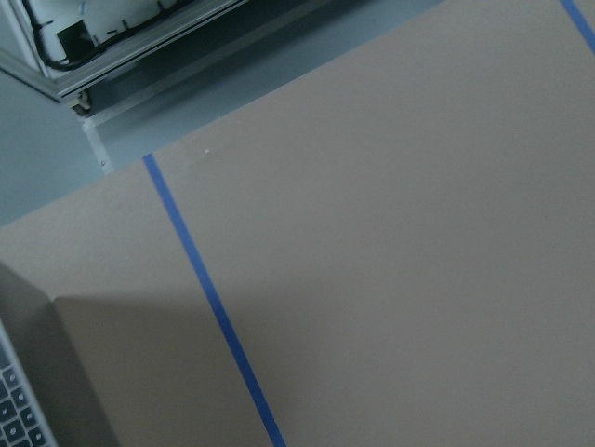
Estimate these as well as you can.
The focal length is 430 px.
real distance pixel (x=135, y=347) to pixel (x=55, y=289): 94 mm
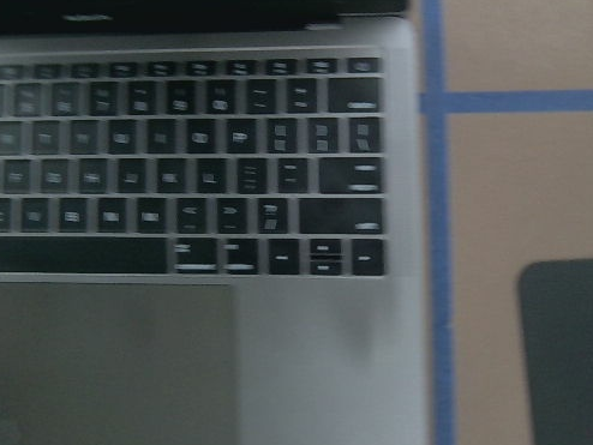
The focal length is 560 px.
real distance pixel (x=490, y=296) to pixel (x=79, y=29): 236 mm
